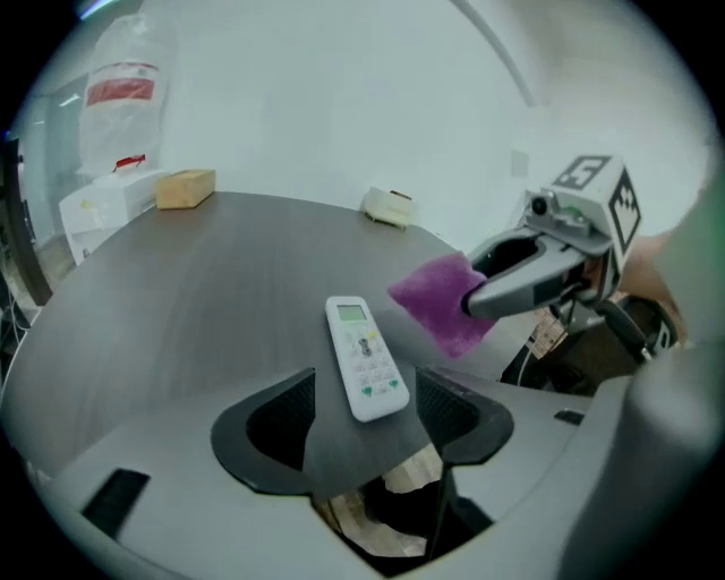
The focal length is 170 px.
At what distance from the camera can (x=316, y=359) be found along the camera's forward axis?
14.7 cm

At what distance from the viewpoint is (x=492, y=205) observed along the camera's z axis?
1146 mm

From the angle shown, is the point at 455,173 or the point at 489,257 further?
the point at 455,173

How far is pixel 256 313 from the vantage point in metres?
0.163

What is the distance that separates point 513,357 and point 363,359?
0.959 feet

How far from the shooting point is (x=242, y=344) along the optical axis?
131 mm

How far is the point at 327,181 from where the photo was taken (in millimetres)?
641

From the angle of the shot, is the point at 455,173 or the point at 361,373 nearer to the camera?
the point at 361,373

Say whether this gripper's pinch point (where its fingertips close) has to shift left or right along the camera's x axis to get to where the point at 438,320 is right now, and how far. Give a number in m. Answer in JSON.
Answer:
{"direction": "right", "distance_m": 0.050}

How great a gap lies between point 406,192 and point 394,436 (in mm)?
950

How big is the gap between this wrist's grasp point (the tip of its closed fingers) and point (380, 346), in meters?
0.046

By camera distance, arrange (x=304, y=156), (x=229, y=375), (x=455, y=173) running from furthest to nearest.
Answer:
(x=455, y=173) > (x=304, y=156) > (x=229, y=375)

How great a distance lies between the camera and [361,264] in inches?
12.97

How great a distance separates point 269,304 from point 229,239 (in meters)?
0.187

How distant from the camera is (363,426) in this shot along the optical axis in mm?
111

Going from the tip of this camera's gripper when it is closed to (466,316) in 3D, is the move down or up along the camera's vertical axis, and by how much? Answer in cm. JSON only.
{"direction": "up", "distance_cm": 3.1}

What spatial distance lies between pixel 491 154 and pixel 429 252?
105.0 cm

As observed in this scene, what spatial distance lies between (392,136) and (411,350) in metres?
0.848

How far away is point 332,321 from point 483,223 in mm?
1599

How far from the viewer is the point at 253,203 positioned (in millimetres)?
448

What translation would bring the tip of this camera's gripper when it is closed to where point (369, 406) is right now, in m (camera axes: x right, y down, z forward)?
(-0.004, 0.034, 0.000)

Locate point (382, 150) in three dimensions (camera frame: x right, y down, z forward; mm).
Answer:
(77, -602, 629)

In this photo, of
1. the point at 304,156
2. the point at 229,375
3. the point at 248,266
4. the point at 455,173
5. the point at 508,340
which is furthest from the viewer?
the point at 455,173

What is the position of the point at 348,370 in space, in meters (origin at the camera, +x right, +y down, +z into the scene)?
(-0.013, 0.068, 0.129)

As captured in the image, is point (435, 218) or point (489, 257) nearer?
point (489, 257)

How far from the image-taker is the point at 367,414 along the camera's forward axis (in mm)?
106

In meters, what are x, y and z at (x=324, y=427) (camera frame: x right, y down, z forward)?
(-0.030, 0.104, 0.103)
